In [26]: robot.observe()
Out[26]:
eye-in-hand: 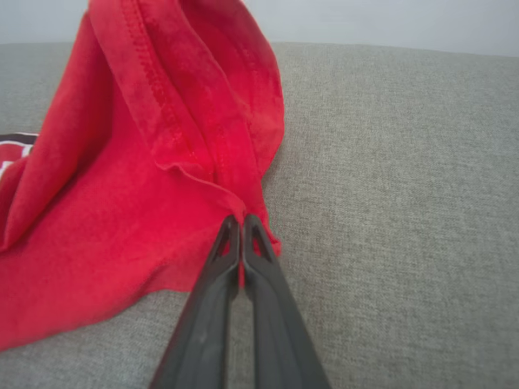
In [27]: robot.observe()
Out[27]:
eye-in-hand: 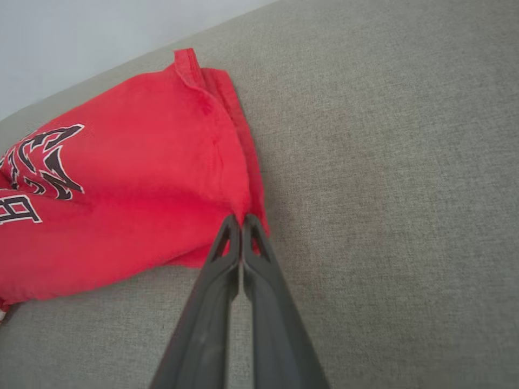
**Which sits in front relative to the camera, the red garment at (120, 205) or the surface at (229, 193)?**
Of the two, the red garment at (120, 205) and the surface at (229, 193), the one nearest the camera is the surface at (229, 193).

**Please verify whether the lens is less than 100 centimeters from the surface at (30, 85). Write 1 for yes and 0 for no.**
1

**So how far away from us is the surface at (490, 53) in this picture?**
In this image, the depth of the surface at (490, 53) is roughly 17.1 centimeters.

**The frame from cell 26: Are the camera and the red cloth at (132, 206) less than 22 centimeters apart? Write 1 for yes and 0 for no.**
1

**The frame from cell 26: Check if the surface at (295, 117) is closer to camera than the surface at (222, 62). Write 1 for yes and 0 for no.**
0

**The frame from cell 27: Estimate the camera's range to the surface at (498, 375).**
The picture puts the surface at (498, 375) at a depth of 10.3 centimeters.

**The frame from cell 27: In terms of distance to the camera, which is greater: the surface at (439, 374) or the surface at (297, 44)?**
Of the surface at (439, 374) and the surface at (297, 44), the one sitting further away is the surface at (297, 44).

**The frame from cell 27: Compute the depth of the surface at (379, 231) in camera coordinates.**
The picture puts the surface at (379, 231) at a depth of 14.2 centimeters.

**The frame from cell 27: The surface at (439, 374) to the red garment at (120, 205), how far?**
Going straight from the surface at (439, 374) to the red garment at (120, 205) covers 21.1 centimeters.

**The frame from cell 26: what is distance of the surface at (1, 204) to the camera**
Looking through the camera, the surface at (1, 204) is about 9.4 centimeters away.

